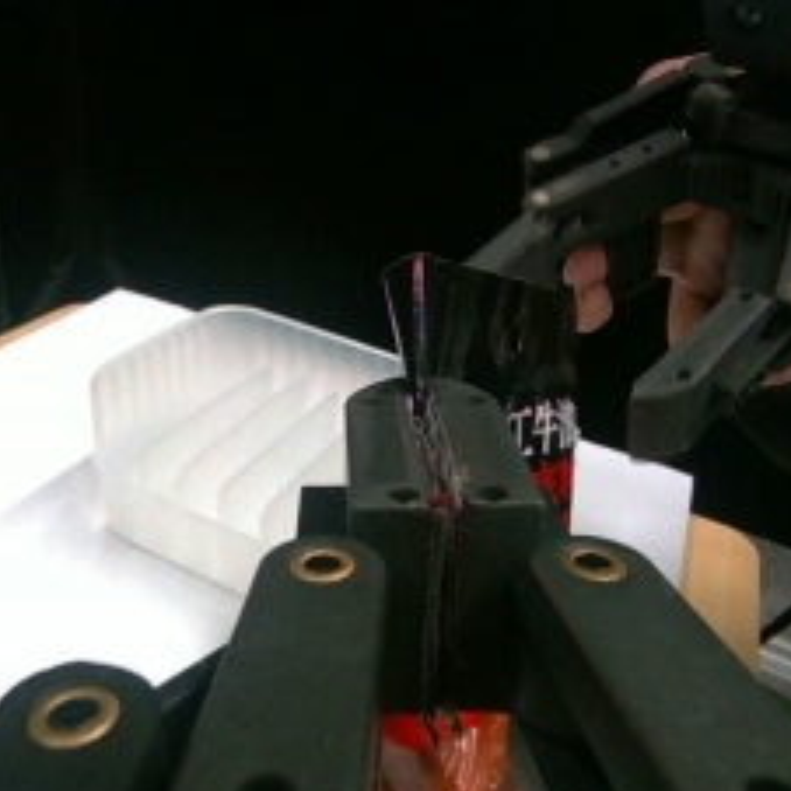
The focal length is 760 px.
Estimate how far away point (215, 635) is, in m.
0.369
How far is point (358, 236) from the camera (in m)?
1.158
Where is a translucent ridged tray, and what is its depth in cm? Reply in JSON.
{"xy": [215, 400], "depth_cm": 42.5}
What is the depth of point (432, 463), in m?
0.088
